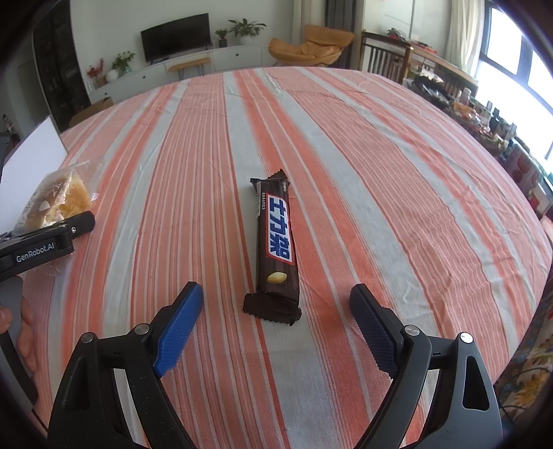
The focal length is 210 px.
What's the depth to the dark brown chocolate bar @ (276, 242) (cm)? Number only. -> 11.9
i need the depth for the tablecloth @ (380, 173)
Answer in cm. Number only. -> 18.5
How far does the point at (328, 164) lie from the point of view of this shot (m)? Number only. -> 0.191
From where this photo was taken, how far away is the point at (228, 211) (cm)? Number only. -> 15.8
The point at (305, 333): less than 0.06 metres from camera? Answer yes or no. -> no
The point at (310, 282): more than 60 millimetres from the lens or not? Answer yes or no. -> yes
